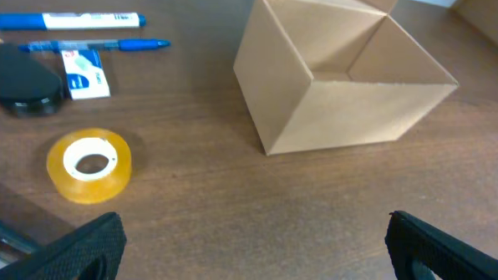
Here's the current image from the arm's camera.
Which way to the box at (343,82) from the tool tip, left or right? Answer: right
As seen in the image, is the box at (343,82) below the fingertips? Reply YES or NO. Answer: NO
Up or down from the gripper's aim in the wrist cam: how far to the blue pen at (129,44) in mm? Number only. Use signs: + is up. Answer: 26
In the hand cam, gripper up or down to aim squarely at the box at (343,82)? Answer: up
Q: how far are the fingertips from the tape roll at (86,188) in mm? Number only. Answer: 152
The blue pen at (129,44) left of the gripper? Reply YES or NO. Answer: YES
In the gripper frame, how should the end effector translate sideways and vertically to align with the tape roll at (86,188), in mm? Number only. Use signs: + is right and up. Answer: [-120, -47]
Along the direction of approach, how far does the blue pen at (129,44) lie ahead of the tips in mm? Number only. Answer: 238
